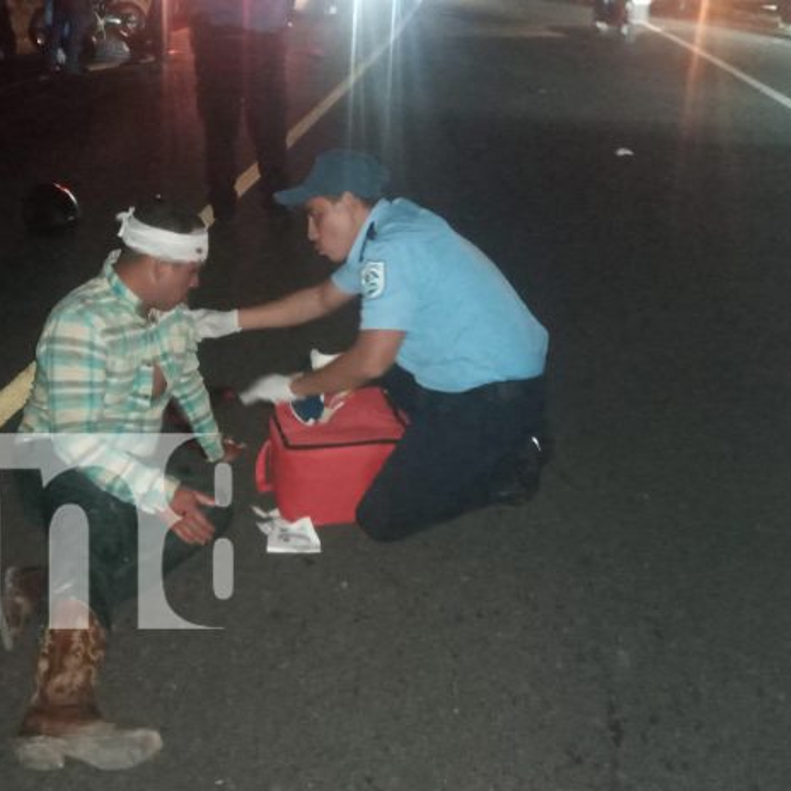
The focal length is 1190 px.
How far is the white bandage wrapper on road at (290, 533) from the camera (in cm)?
410.2
